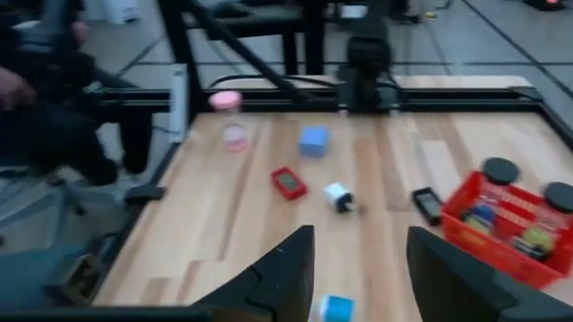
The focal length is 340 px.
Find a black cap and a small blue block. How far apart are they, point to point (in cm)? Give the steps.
Black cap: at (498, 169), depth ≈ 41.4 cm
Small blue block: at (314, 138), depth ≈ 59.7 cm
Difference in the image plane ≈ 24.4 cm
Depth difference = 59.7 - 41.4 = 18.3 cm
Total distance = sqrt(difference in the image plane^2 + depth difference^2) = sqrt(24.4^2 + 18.3^2) = 30.5 cm
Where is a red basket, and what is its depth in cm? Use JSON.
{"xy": [533, 272], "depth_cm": 38.1}
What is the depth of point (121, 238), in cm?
46.1
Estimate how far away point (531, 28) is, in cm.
370.4
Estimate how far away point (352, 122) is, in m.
0.687
